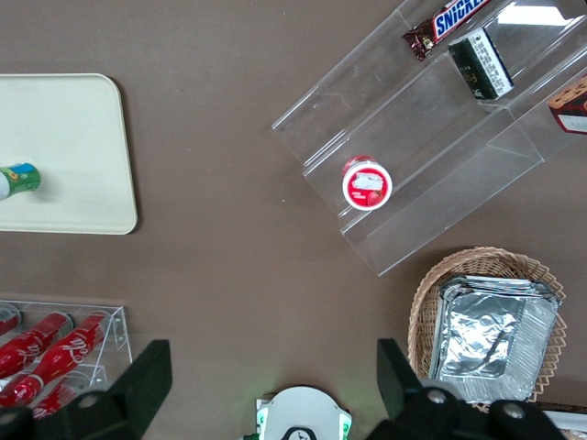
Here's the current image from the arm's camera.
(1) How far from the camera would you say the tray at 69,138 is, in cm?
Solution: around 58.5 centimeters
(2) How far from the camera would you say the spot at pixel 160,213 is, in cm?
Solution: around 61.3 centimeters
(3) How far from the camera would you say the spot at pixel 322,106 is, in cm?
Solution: around 53.5 centimeters
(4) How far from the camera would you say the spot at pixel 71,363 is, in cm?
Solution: around 56.8 centimeters
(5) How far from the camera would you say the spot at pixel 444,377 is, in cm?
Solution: around 59.0 centimeters
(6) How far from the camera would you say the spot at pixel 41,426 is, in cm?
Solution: around 9.4 centimeters
